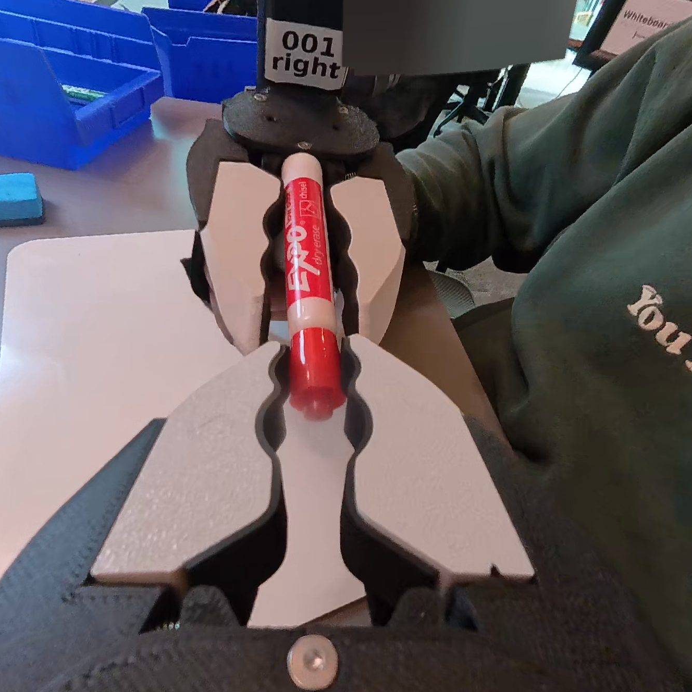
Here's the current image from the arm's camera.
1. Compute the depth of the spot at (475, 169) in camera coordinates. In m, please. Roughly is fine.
0.40 metres
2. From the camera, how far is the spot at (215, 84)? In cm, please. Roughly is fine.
65 centimetres
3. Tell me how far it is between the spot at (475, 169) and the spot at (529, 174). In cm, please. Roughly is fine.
5 centimetres
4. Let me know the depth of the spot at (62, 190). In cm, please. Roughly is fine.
38 centimetres
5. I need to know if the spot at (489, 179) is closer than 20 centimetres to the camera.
no
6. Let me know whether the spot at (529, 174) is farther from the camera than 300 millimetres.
yes
